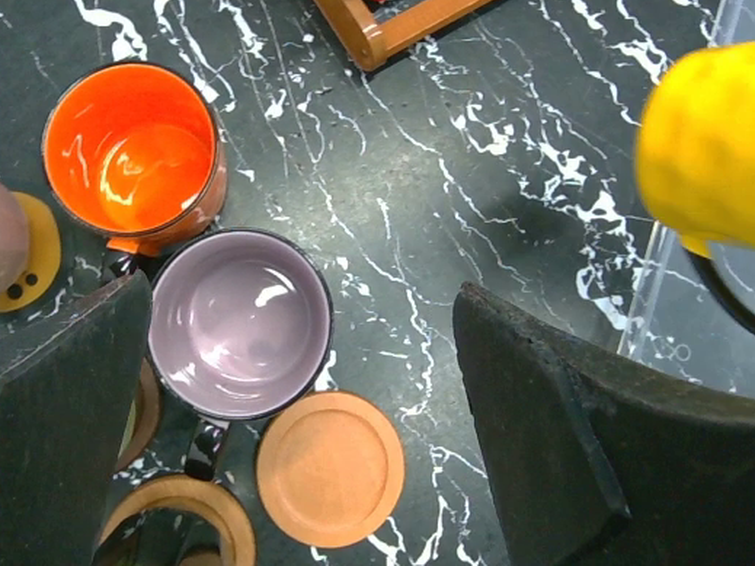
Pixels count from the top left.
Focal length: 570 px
Operator: If the robot picked up the orange-red cup at [136, 169], which way would it have to carry it in the image to reach the mauve cup at [239, 339], down or up?
a. down
b. up
Robot: a.
Operator: With an aperture of 10 cm, is the gripper too narrow for the mauve cup at [239, 339]?
a. Yes
b. No
Robot: b.
Operator: right or left: to end up in the horizontal centre of the frame, which way does the mauve cup at [239, 339] move?
a. left
b. right
Robot: b.
